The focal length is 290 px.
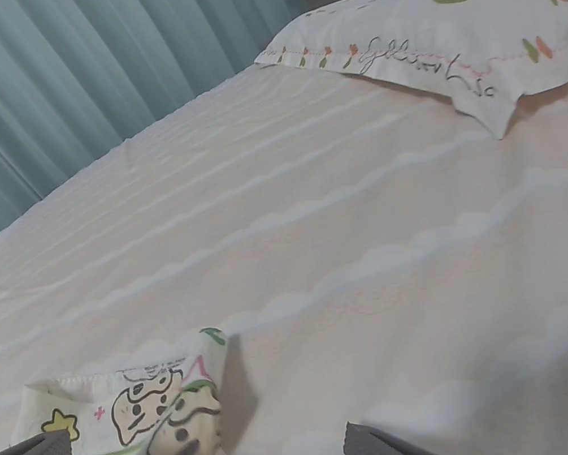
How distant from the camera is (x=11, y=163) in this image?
1043 mm

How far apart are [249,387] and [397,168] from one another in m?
0.179

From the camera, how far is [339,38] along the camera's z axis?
1.498 ft

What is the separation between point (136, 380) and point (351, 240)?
5.87 inches

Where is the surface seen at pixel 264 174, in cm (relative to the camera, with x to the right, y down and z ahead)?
(-1.7, -5.0, 28.3)

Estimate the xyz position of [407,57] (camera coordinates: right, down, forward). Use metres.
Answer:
(0.136, -0.179, 0.298)

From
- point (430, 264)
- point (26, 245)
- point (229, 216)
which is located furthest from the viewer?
point (26, 245)

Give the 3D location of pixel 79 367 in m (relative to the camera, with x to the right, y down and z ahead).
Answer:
(-0.144, 0.098, 0.159)

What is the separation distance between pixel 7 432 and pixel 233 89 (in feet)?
2.608

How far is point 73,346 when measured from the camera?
17.9 cm

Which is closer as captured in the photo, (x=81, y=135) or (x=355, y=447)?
(x=355, y=447)

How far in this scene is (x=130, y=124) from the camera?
1195 mm

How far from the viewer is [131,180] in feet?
1.546

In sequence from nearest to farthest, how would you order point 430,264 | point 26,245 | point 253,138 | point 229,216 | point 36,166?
1. point 430,264
2. point 229,216
3. point 253,138
4. point 26,245
5. point 36,166

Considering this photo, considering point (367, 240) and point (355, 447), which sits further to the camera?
point (367, 240)

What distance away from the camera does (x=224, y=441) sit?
0.331ft

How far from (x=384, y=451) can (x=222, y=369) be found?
0.080 metres

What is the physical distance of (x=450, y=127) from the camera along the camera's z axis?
9.44 inches

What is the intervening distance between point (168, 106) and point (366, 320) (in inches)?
52.94

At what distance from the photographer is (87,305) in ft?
0.713

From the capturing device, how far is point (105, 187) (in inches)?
21.04

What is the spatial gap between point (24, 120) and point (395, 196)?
154.1 cm
